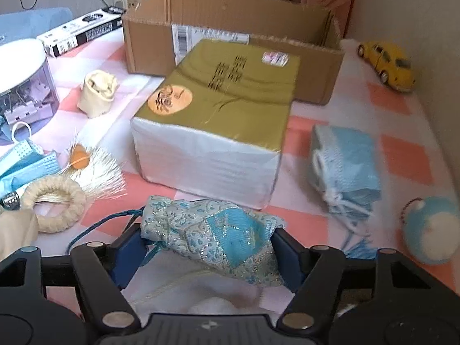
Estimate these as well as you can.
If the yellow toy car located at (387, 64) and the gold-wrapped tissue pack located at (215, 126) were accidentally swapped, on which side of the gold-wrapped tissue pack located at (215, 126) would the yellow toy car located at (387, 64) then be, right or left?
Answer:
Left
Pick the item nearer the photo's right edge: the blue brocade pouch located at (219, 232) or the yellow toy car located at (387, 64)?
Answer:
The yellow toy car
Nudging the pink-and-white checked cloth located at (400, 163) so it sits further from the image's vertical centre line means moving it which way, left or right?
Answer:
Right
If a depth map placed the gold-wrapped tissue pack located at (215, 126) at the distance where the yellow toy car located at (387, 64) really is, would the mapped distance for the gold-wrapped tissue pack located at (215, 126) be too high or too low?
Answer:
Too high
